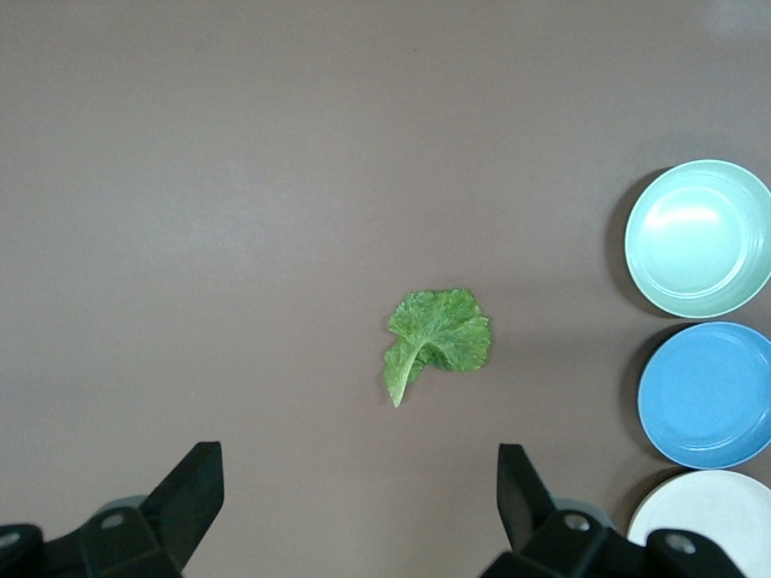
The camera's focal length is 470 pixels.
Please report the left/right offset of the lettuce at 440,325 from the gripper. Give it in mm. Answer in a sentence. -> Compared with the fingertips, the lettuce at 440,325 sits off to the side by 75 millimetres right.
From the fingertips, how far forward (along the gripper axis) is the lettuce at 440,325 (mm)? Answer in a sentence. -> The axial distance from the jaws to the lettuce at 440,325 is 440 millimetres.
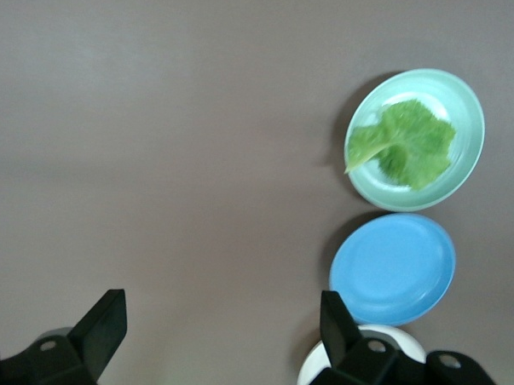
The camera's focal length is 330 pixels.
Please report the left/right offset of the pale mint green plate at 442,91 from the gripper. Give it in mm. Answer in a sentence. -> Compared with the fingertips, the pale mint green plate at 442,91 sits off to the side by 286 millimetres right.
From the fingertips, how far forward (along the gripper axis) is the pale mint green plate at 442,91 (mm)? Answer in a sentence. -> The axial distance from the jaws to the pale mint green plate at 442,91 is 306 millimetres.
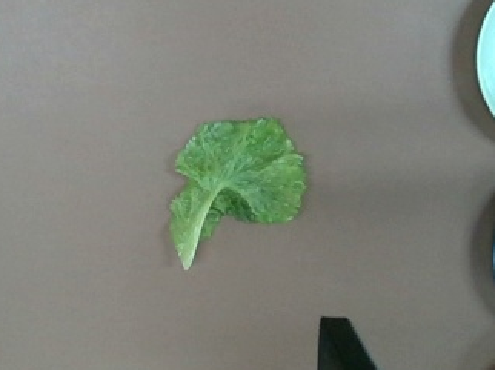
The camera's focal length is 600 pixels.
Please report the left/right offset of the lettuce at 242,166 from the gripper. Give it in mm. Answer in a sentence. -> Compared with the fingertips, the lettuce at 242,166 sits off to the side by 72 millimetres right.
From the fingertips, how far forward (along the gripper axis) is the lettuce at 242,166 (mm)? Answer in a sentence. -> The axial distance from the jaws to the lettuce at 242,166 is 440 millimetres.
